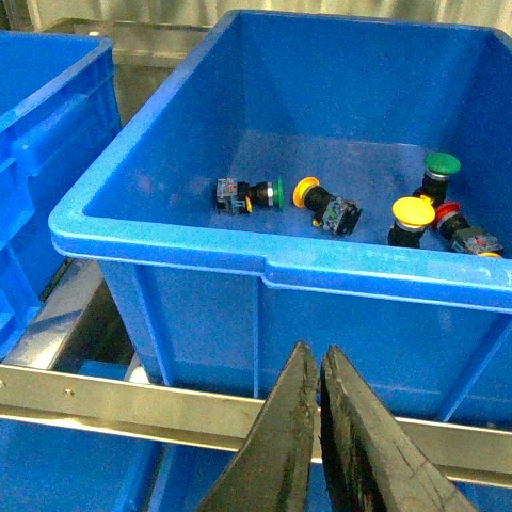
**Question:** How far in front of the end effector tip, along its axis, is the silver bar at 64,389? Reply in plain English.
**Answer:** 5.6 in.

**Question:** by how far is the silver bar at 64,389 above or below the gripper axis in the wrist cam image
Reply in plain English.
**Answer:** The silver bar at 64,389 is 6.5 in down.

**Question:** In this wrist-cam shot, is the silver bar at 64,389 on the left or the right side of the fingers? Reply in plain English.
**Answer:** Looks like left.

